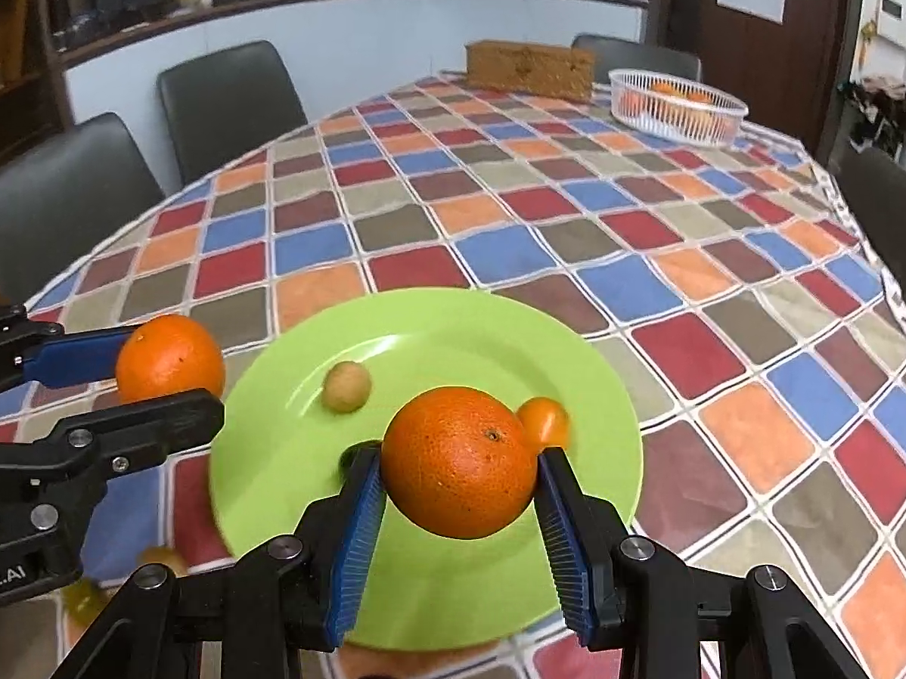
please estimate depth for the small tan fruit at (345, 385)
0.242 meters
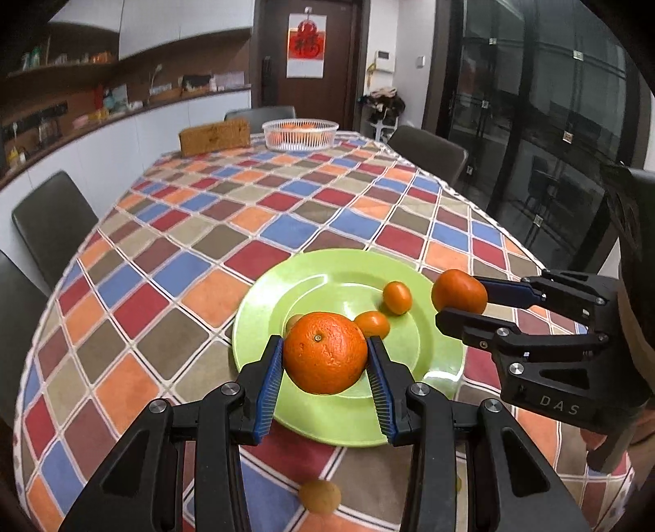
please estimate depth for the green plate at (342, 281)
0.286 meters
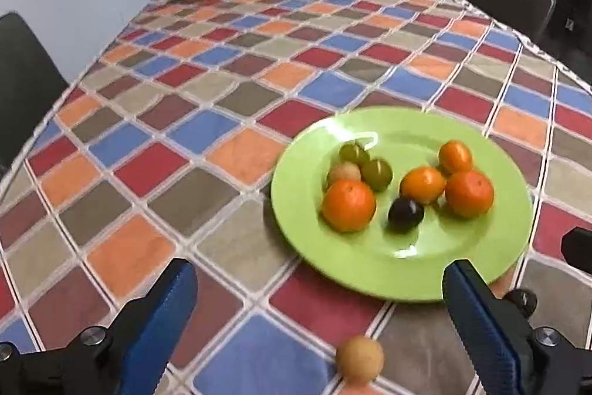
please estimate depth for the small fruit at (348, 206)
0.256 meters
